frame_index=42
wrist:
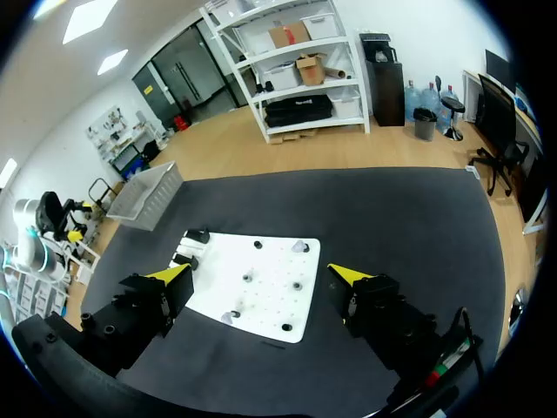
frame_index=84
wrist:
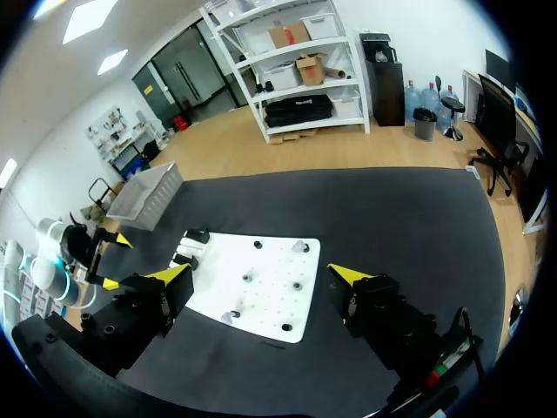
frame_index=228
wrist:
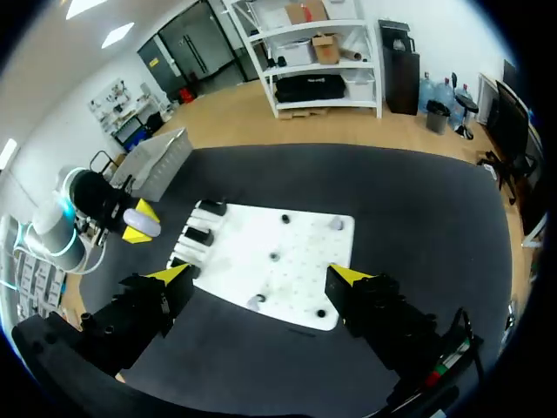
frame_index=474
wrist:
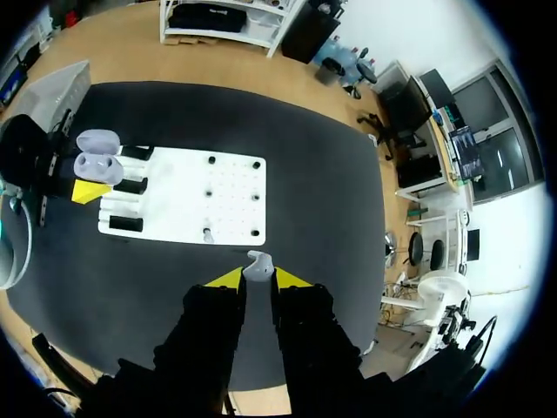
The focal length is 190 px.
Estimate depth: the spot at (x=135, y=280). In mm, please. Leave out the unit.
227
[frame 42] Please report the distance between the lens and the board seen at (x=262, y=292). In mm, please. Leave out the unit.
251
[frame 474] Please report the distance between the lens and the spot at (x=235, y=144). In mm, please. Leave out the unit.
333
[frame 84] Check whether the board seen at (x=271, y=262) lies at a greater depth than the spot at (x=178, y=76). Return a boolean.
False
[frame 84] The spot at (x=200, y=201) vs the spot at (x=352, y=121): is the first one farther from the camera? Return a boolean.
False
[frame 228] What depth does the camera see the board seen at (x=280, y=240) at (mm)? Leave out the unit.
263
